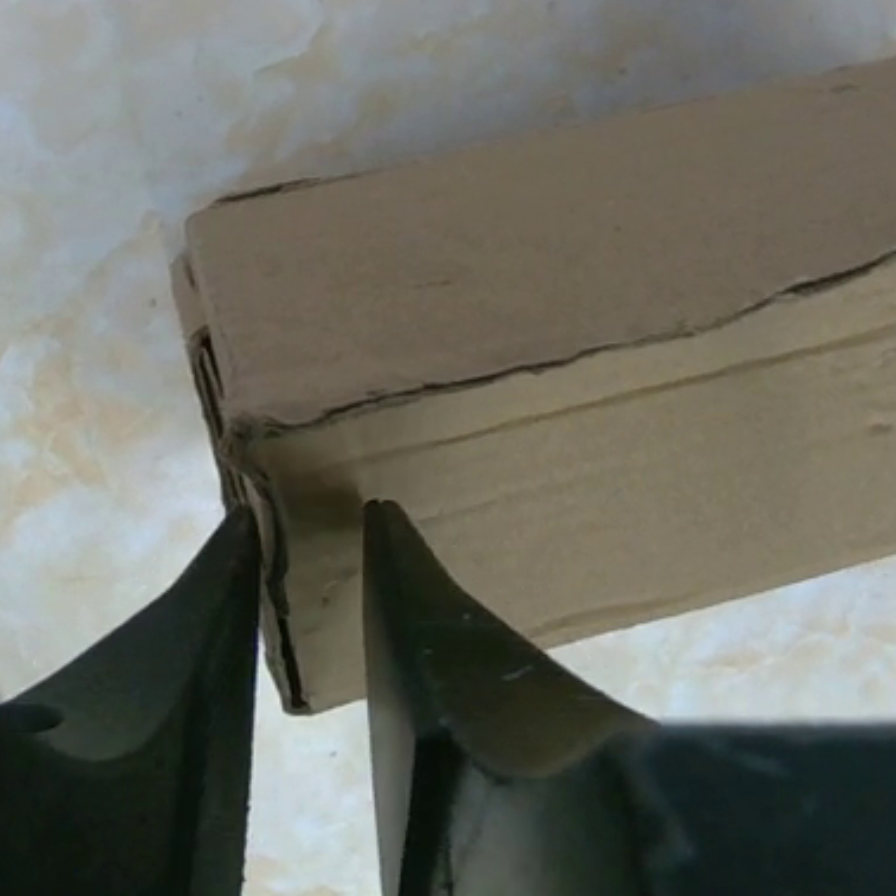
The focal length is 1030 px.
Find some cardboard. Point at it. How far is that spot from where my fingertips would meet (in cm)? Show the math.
Where the fingertips would meet: pixel (318, 527), depth: about 14.9 cm
Cardboard: pixel (738, 340), depth: about 15.2 cm
Ahead = object depth - fingertip depth = 15.2 - 14.9 = 0.3 cm
Right of the fingertips: about 6.2 cm
Down from the fingertips: about -2.7 cm
Total distance = sqrt(ahead^2 + right^2 + down^2) = sqrt(0.3^2 + 6.2^2 + (-2.7)^2) = 6.8 cm
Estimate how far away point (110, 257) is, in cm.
32.1
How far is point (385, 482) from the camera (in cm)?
14.8
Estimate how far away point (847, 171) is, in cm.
16.9
